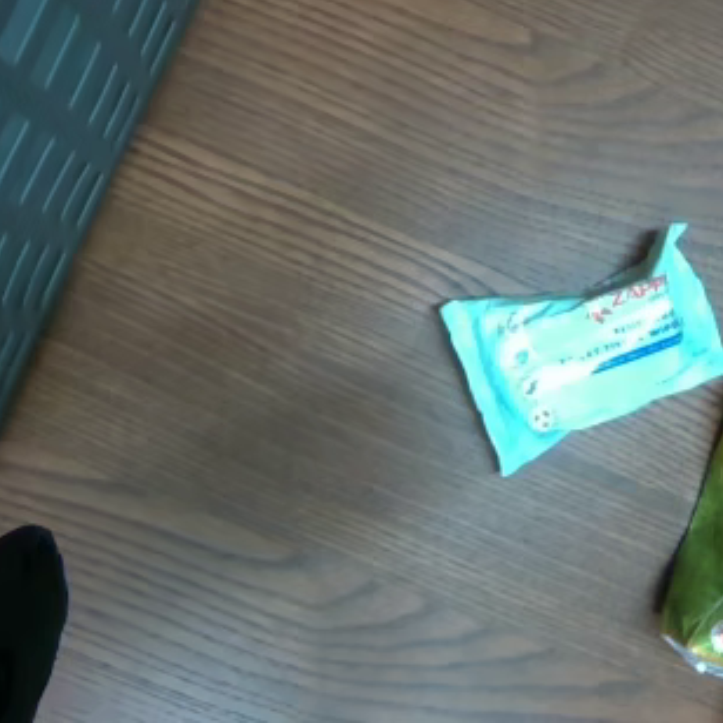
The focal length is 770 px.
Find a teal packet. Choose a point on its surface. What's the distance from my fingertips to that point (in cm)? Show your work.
Where the fingertips would meet: at (444, 572), depth ≈ 9.5 cm
Teal packet: at (571, 360), depth ≈ 35.0 cm
Ahead = object depth - fingertip depth = 35.0 - 9.5 = 25.5 cm
Right of the fingertips ≈ 5.6 cm
Down from the fingertips ≈ -0.7 cm
Distance = √(ahead² + right² + down²) = √(25.5² + 5.6² + (-0.7)²) = 26.1 cm
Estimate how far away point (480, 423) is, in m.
0.374
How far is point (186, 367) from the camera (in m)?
0.363
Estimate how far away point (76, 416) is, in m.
0.357
